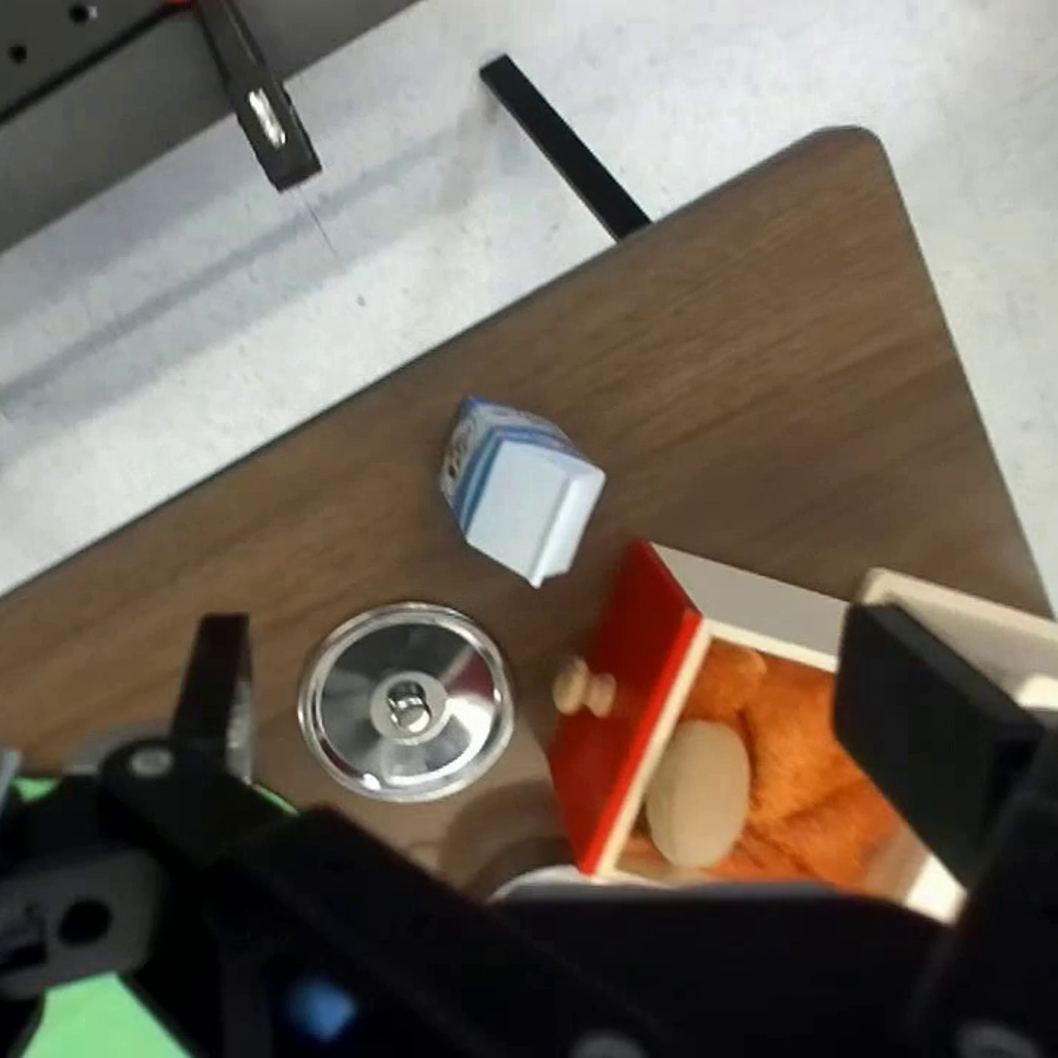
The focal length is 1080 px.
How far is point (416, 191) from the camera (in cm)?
115.8
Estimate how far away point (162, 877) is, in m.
0.106
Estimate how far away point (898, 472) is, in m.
0.461
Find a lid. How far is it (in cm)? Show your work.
Pixel: (403, 707)
Opposite edges: (304, 737), (504, 670)
Span in pixels = sqrt((504 - 304)**2 + (737 - 670)**2) = 211 px
True span ~ 9.5 cm
Depth = focal length * true span / span in pixels = 1080 * 9.5 / 211 = 48.6 cm
